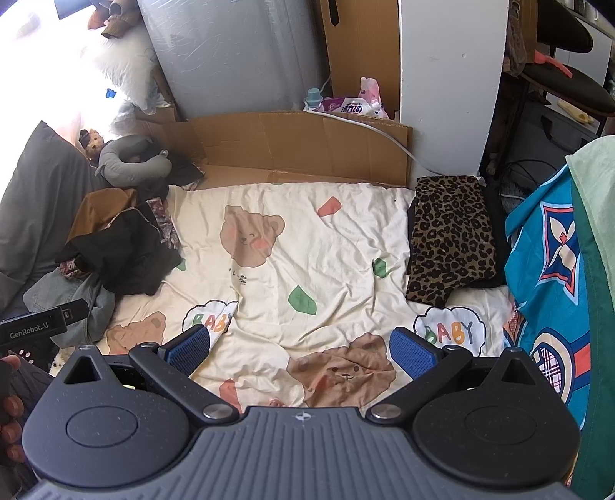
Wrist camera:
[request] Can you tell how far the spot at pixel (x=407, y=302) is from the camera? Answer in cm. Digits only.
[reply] 58.2
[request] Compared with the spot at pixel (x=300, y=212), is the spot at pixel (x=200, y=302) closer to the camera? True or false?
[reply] true
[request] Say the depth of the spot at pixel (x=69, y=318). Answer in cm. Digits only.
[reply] 16.9
